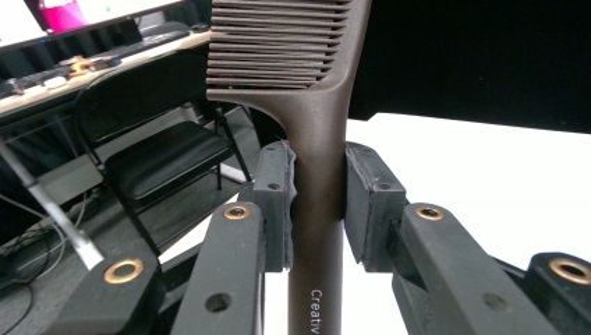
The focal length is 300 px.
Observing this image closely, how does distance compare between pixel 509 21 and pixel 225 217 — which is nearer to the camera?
pixel 225 217

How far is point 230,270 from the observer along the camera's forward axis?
0.182ft

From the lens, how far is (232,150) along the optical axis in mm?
1101

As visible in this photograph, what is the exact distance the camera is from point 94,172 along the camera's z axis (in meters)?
1.364

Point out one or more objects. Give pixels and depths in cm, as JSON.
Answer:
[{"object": "comb handle", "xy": [317, 210], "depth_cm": 9.4}]

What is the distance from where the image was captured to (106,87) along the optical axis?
0.773 metres

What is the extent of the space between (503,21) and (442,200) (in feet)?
2.305

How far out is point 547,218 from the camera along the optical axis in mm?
287

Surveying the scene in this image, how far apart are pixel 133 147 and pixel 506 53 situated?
1.285 m

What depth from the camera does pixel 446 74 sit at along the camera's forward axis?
933 mm

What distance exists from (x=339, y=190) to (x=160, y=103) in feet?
3.089

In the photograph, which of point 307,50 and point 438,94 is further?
point 438,94

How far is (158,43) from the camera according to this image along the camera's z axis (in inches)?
49.25

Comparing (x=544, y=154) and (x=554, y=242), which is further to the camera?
(x=544, y=154)

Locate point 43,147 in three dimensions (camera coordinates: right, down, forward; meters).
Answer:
(-1.225, -0.100, 1.459)

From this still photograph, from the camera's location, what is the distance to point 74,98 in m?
0.822

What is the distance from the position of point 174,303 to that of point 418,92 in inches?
43.47

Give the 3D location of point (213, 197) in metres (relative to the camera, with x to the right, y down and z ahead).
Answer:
(-0.420, 0.153, 1.554)
